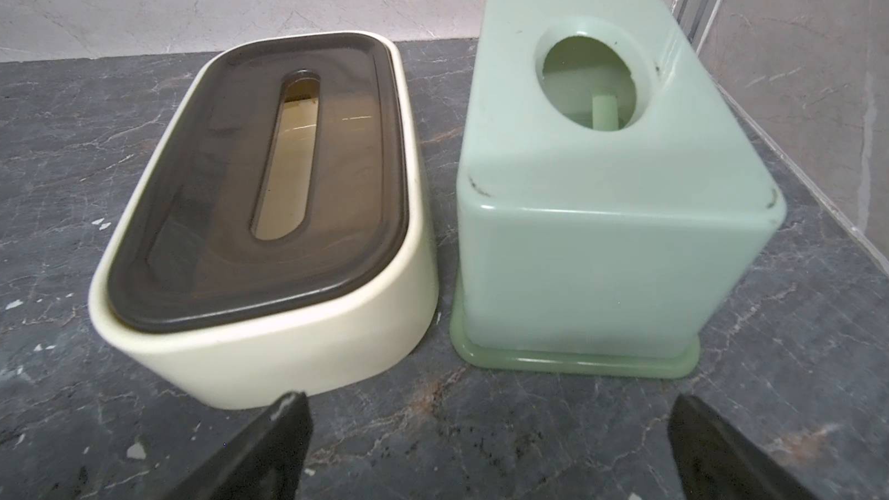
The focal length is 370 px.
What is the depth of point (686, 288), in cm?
13.5
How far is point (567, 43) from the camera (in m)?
0.200
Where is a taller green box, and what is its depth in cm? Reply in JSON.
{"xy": [605, 211], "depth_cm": 11.5}
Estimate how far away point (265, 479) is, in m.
0.074
